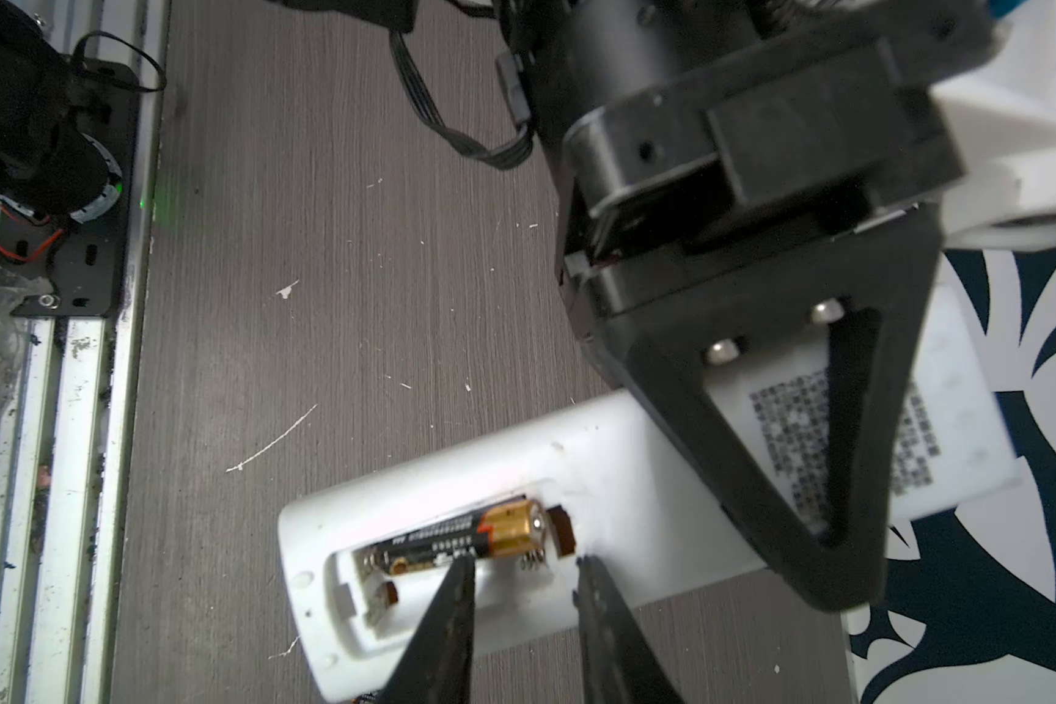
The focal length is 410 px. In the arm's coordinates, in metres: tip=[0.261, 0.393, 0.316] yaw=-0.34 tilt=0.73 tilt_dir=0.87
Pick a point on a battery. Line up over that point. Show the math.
Battery: at (501, 529)
Going straight down, the gripper lands at: (518, 567)
Offset right in the picture ≈ -0.006 m
Offset up in the picture ≈ 0.009 m
Picture right, in the arm's axes = (cos(yaw), sin(yaw)) = (cos(-0.34), sin(-0.34)) = (0.943, -0.333)
Picture up, in the arm's axes = (-sin(yaw), cos(yaw)) = (0.333, 0.943)
Move = offset right × picture right + offset up × picture up = -0.006 × (0.943, -0.333) + 0.009 × (0.333, 0.943) = (-0.003, 0.010) m
Target = tip + move = (0.261, 0.393) + (-0.003, 0.010) = (0.258, 0.403) m
Distance to move = √((-0.003)² + 0.010²) = 0.010 m
Lined up already (within 0.02 m)? 0.010 < 0.02, so yes
